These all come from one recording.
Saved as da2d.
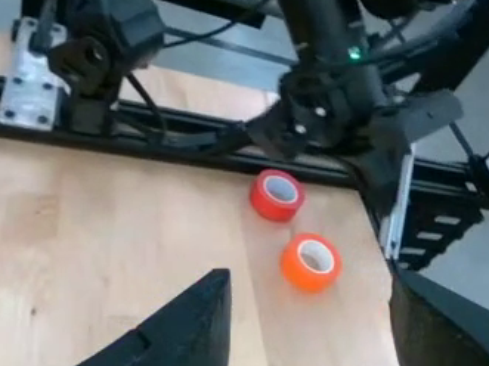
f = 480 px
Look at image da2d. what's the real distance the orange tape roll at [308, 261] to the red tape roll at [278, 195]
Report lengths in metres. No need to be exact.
0.09
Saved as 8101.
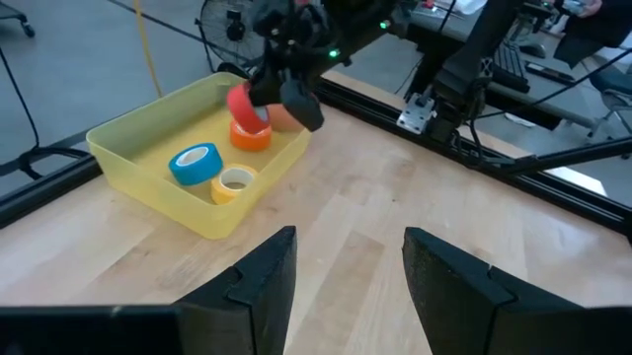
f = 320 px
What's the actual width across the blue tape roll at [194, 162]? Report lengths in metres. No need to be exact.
0.06
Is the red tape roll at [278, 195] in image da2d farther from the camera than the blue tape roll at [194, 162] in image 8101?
Yep.
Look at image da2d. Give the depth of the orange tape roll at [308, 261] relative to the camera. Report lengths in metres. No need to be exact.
0.52
